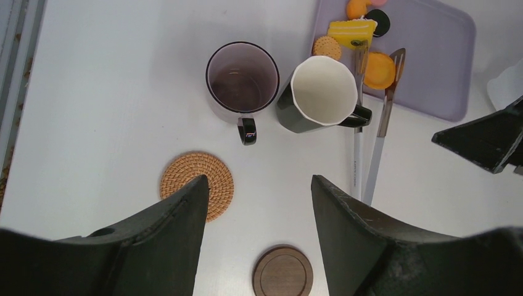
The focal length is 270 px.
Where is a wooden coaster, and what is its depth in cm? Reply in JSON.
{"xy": [282, 277], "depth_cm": 38.1}
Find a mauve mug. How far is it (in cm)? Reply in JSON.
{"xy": [242, 75], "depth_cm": 39.3}
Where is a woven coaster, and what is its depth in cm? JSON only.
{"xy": [197, 163], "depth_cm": 37.4}
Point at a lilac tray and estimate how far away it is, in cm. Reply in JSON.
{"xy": [433, 29], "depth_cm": 48.5}
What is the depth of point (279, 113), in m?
0.37
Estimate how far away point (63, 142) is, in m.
0.35
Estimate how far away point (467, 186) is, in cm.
46.6
